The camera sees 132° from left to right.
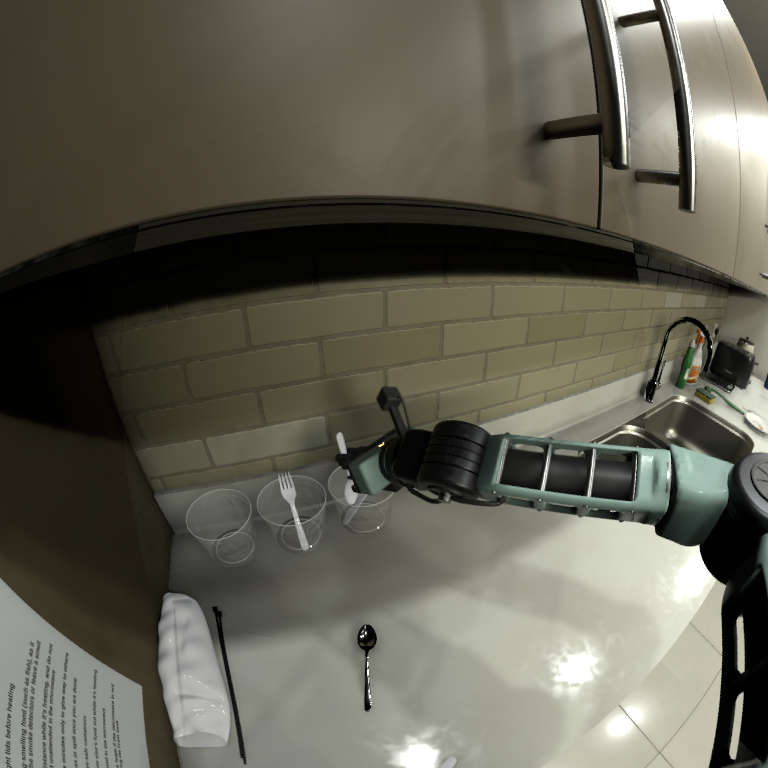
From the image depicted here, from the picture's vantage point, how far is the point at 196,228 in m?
0.150

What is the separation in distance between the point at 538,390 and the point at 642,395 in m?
0.680

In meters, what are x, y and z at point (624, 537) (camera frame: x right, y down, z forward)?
(0.490, 0.313, 0.507)

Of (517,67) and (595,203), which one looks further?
(595,203)

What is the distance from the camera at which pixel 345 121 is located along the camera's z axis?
0.088 metres

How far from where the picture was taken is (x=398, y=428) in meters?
0.418

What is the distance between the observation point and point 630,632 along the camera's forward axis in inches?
12.89

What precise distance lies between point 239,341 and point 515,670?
0.635 meters

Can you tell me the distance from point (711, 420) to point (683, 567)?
92.0cm

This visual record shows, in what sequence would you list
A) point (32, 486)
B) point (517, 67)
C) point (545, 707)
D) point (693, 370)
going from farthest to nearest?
point (693, 370)
point (545, 707)
point (32, 486)
point (517, 67)

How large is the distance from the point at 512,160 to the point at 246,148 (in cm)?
10.6

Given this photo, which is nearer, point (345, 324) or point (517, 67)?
point (517, 67)

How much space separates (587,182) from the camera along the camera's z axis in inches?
5.19

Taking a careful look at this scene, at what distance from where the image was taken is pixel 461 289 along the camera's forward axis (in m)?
0.570

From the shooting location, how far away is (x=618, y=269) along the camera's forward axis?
0.719 m

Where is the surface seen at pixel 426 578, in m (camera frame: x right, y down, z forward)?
(0.071, 0.324, 0.490)

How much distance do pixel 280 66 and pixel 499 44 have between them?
9.7 cm

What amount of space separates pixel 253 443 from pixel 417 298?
1.233 ft

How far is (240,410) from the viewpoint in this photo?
0.512 m

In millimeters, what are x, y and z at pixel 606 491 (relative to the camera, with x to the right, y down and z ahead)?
(207, 100, 252)

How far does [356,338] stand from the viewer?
1.762ft

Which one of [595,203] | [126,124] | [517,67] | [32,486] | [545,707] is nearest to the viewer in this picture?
[126,124]

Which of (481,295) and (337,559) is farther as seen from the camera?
(481,295)
